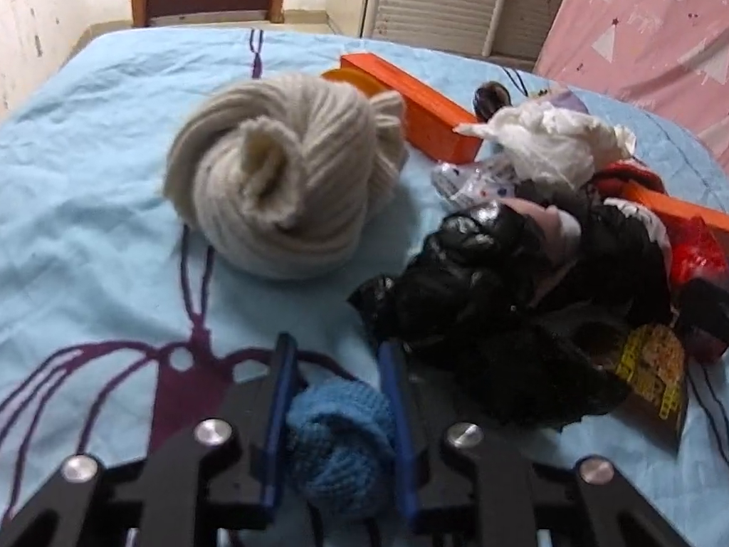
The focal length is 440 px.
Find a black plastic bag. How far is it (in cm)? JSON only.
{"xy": [509, 313], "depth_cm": 10.1}
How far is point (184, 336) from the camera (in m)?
0.129
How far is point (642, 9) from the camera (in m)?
1.145
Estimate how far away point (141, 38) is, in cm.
28.2
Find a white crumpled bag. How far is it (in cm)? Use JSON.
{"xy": [544, 142], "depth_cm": 15.4}
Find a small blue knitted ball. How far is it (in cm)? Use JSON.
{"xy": [339, 445], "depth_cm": 8.9}
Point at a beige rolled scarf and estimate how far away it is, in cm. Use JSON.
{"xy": [285, 189], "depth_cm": 12.6}
